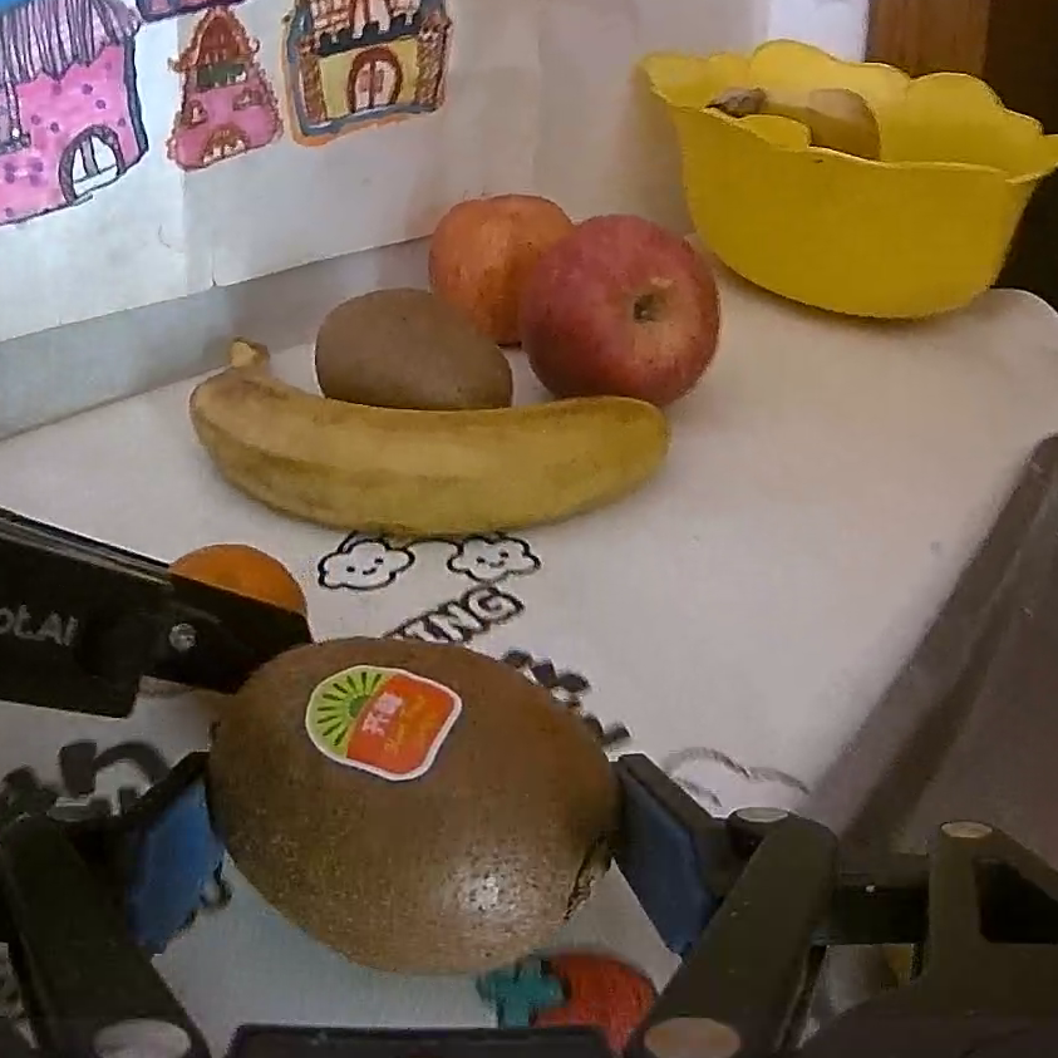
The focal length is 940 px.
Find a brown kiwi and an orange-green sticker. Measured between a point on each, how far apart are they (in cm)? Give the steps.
Brown kiwi: pixel (453, 869), depth ≈ 11.0 cm
Orange-green sticker: pixel (383, 722), depth ≈ 11.9 cm
Offset in the image plane ≈ 1.9 cm
Depth offset = 11.9 - 11.0 = 0.9 cm
Distance = √(offset in the image plane² + depth offset²) = √(1.9² + 0.9²) = 2.1 cm
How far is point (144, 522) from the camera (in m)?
0.272
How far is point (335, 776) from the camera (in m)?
0.115
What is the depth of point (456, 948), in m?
0.112
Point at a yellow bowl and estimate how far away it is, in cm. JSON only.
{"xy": [913, 229], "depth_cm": 34.8}
